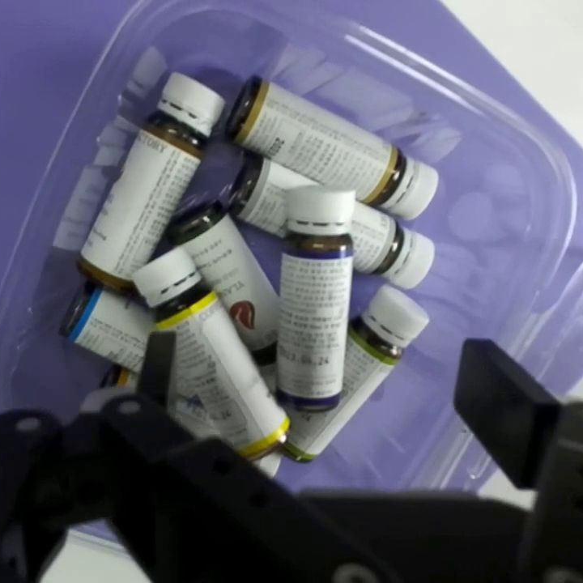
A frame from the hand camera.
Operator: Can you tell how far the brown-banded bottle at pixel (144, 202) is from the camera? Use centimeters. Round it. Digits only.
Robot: 20
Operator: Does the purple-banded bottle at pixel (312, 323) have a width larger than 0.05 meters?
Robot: No
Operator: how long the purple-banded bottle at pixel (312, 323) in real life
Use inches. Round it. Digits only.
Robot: 3
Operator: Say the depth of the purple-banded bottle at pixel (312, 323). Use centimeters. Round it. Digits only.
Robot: 20
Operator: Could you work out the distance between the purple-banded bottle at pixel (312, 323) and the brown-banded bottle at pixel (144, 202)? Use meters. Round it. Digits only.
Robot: 0.07
